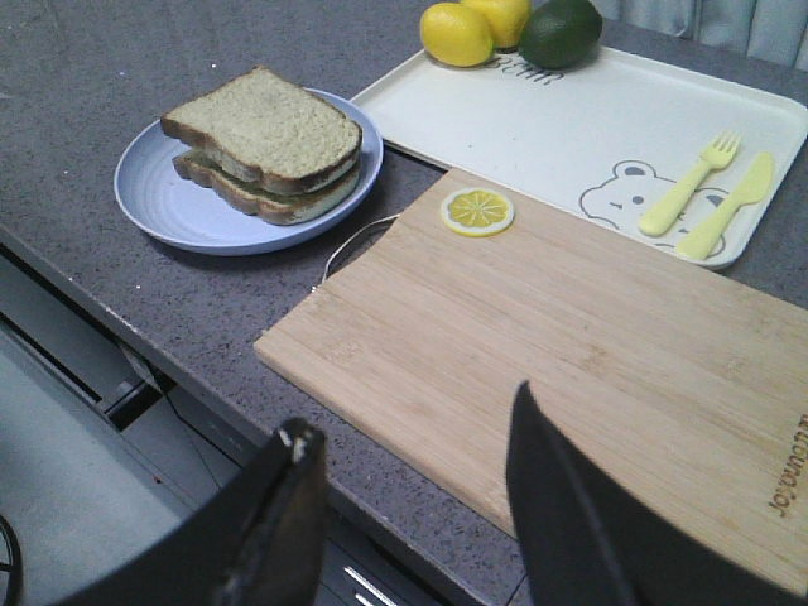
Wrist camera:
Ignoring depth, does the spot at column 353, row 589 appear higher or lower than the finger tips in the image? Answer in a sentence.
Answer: In the image, the spot at column 353, row 589 appears lower than the finger tips.
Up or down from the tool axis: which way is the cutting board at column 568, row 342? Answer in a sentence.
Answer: In the end effector's frame, the vertical direction toward the cutting board at column 568, row 342 is down.
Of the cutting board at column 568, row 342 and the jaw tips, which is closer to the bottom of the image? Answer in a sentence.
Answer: The jaw tips are nearer the bottom of the image than the cutting board at column 568, row 342.
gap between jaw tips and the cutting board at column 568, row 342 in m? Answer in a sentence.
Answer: The cutting board at column 568, row 342 lies roughly 0.306 metres from the fingertips.
